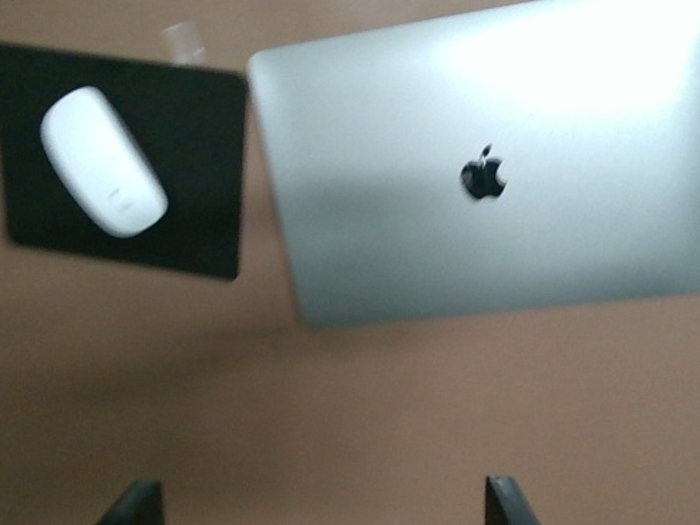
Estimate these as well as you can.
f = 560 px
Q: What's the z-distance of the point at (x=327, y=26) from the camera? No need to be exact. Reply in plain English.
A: The distance between the lens and the point at (x=327, y=26) is 39 centimeters.
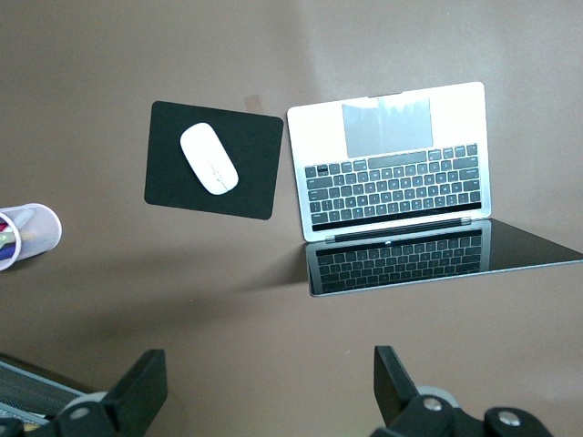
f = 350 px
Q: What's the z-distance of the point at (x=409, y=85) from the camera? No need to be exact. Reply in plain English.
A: The distance between the lens and the point at (x=409, y=85) is 54 centimeters.
